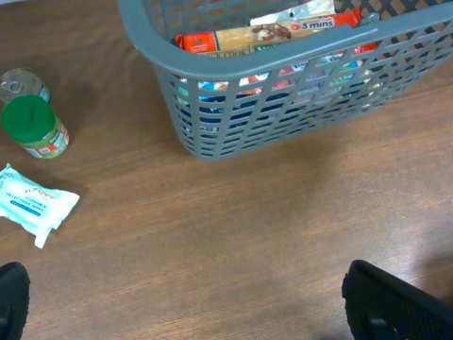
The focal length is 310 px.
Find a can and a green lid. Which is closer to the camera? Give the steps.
Can: pixel (19, 83), depth ≈ 49.4 cm
Green lid: pixel (27, 118), depth ≈ 41.5 cm
Compare the depths: 41.5 < 49.4
Answer: green lid
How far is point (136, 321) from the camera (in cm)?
39.9
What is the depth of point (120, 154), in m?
0.486
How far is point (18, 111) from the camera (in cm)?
41.7
